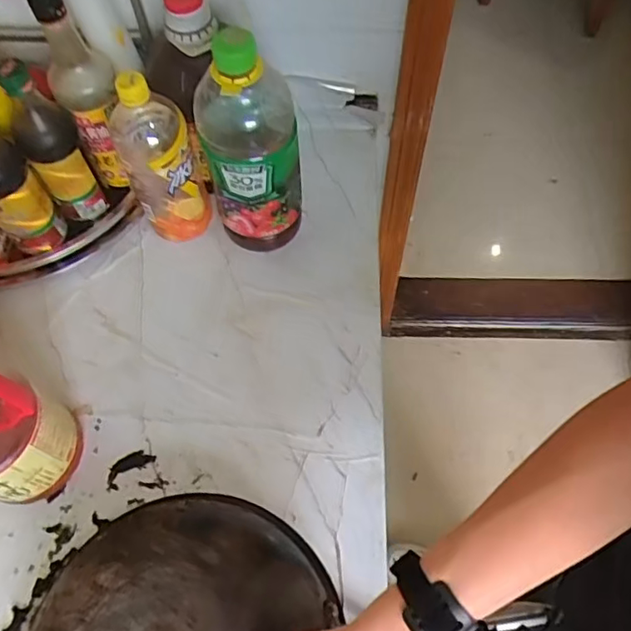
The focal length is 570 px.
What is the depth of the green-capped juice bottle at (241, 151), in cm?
62.6
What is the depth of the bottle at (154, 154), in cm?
66.4
